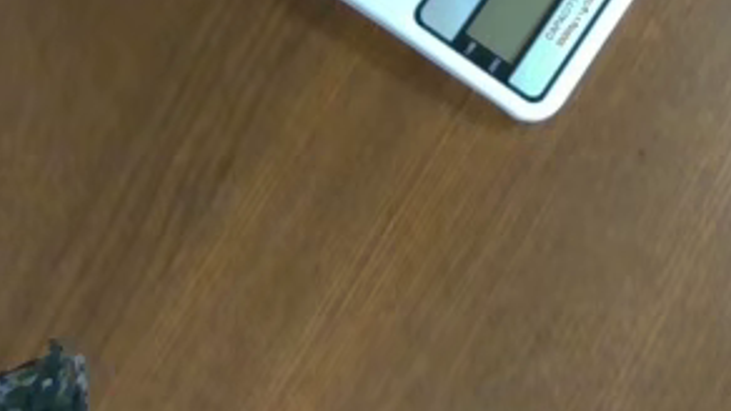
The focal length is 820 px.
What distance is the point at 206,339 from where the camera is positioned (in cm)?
31.2

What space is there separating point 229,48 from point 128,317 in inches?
4.16

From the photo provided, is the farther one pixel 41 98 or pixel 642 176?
pixel 41 98

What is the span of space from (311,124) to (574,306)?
119 mm

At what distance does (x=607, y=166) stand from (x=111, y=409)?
0.658 feet

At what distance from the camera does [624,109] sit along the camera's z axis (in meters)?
0.295

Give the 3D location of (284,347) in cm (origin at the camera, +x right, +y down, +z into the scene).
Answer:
(-2.8, 5.1, 30.8)

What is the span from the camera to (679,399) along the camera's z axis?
0.287m

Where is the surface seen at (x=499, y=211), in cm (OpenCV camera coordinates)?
(5.0, 0.2, 29.9)

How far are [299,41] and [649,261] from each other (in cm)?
15.6

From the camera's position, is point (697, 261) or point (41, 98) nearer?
point (697, 261)

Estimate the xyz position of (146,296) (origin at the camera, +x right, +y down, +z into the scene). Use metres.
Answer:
(-0.079, 0.033, 0.316)

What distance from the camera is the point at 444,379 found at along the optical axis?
299 millimetres

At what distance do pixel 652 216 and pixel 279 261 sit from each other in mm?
139

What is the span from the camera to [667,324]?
28.9cm

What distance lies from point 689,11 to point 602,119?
0.055m

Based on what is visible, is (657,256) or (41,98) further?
(41,98)

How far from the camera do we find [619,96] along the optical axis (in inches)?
11.63

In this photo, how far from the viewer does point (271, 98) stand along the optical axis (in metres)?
0.314

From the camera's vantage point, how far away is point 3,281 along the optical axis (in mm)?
324

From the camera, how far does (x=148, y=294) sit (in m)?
0.316
